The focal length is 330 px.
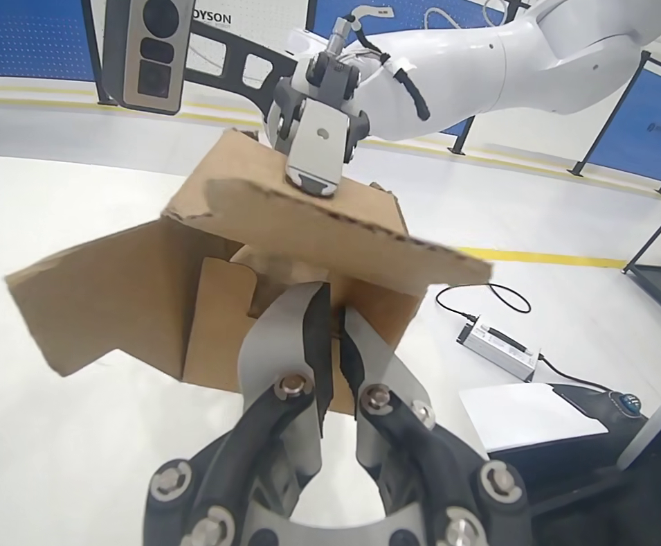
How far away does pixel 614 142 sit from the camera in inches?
125.48

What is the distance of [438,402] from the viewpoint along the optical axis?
0.931ft

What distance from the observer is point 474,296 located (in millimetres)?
1464

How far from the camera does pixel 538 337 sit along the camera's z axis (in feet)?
4.33

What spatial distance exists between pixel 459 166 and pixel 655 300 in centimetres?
168.5

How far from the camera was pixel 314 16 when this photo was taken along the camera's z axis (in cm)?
237.6

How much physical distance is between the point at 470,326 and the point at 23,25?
10.541 ft

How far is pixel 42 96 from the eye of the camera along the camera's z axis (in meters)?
2.40

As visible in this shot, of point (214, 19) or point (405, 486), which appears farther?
point (214, 19)

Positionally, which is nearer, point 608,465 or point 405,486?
point 405,486

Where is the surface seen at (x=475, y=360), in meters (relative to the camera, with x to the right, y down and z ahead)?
(0.531, 0.317, 1.162)

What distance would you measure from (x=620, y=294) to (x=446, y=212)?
3.503ft

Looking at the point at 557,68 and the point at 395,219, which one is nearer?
the point at 395,219

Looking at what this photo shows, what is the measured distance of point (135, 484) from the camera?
18.4 cm

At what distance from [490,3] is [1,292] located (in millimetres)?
3372

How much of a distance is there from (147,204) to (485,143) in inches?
138.39

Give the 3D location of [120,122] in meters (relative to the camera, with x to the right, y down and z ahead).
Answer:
(-1.398, -0.996, 2.287)

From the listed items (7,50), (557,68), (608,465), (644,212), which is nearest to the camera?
(557,68)

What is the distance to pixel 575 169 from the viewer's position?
332.4cm

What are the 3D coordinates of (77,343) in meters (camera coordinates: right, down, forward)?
(-0.069, 0.019, 0.088)

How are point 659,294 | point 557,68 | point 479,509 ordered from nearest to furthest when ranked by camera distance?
point 479,509
point 557,68
point 659,294

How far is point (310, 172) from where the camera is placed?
0.13 meters

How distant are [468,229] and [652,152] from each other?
2.94 metres
